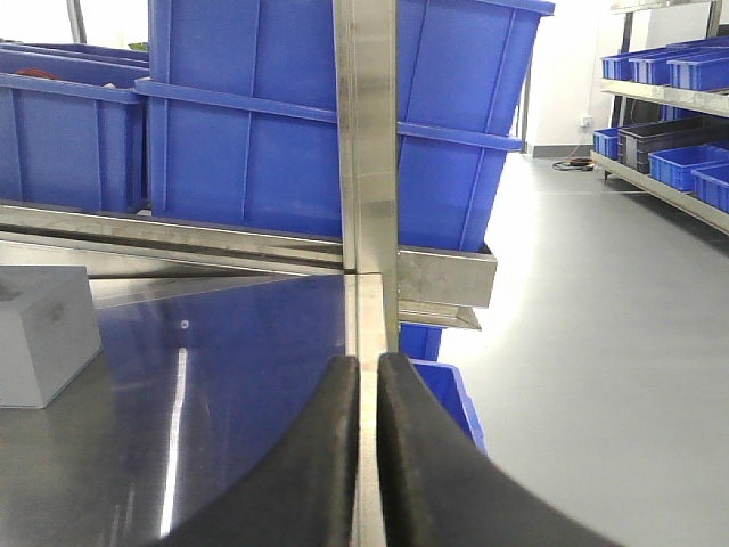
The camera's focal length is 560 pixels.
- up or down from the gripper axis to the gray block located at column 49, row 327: down
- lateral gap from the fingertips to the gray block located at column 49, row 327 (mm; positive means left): 237
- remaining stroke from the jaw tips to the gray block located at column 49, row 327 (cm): 28.6
